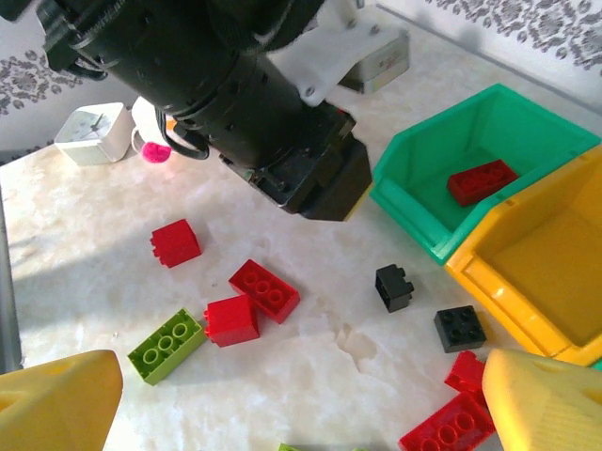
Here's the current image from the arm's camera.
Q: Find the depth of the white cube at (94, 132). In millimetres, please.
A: Approximately 521 millimetres.
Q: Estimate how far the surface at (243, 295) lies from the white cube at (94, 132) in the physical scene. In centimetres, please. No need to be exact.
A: About 36 centimetres apart.
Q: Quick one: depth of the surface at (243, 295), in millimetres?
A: About 338 millimetres.
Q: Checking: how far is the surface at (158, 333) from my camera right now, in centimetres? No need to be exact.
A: The camera is 34 centimetres from the surface at (158, 333).
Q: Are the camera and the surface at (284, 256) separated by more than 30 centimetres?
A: yes
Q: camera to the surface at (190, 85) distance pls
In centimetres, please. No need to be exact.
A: 16 centimetres from the camera.
